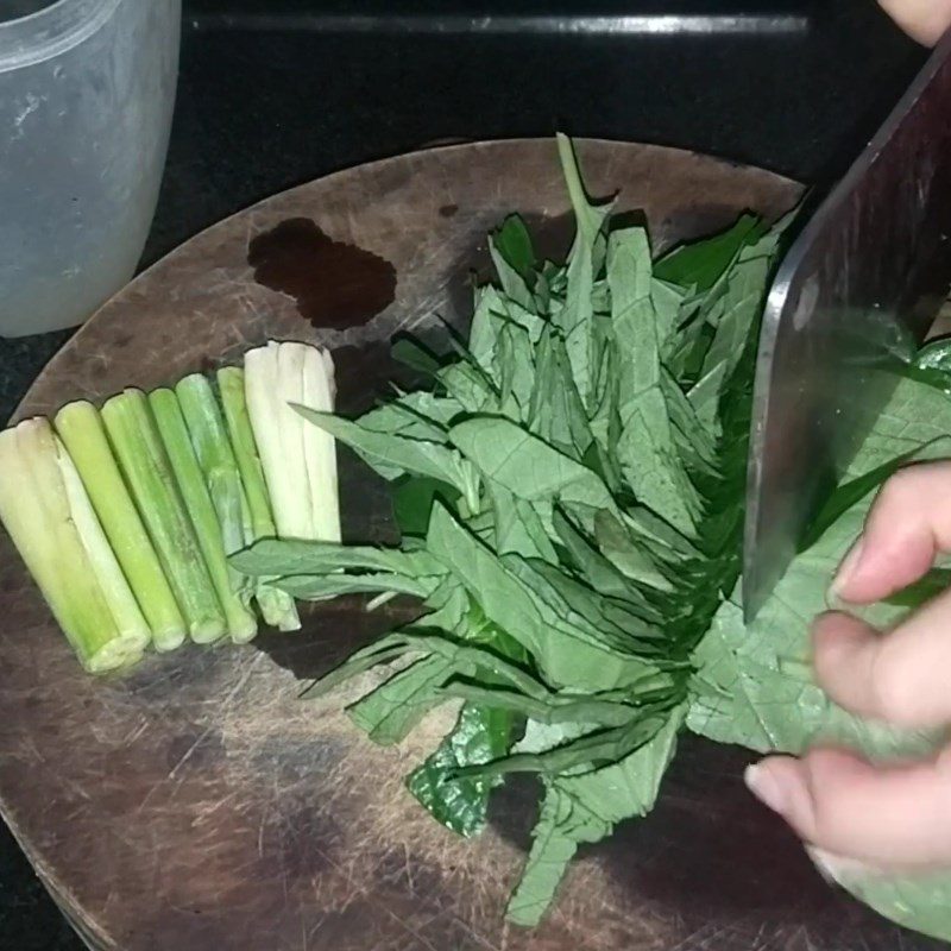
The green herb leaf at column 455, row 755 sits 409mm from the camera.
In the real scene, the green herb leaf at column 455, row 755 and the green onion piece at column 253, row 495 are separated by 76mm, point to point.
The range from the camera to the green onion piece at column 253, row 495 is 444mm.
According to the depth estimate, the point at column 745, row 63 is 566mm from the camera.
